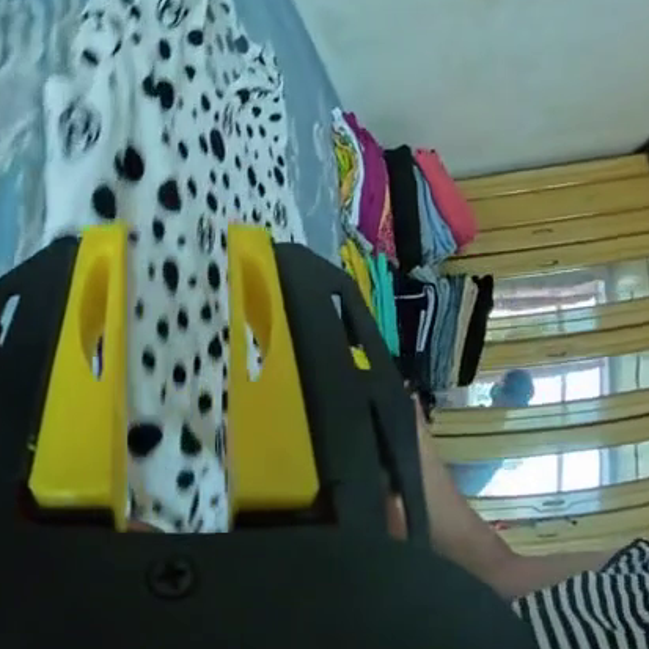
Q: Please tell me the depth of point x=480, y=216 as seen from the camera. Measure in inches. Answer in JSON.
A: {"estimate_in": 80.7}
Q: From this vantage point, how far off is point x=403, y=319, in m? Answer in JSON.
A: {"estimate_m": 1.500}
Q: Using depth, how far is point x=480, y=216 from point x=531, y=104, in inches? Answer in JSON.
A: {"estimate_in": 24.0}
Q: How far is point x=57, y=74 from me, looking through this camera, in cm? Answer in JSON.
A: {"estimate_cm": 22.8}
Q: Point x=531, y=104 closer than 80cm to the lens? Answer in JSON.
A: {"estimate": false}
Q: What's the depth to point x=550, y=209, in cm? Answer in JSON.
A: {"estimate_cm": 197.7}
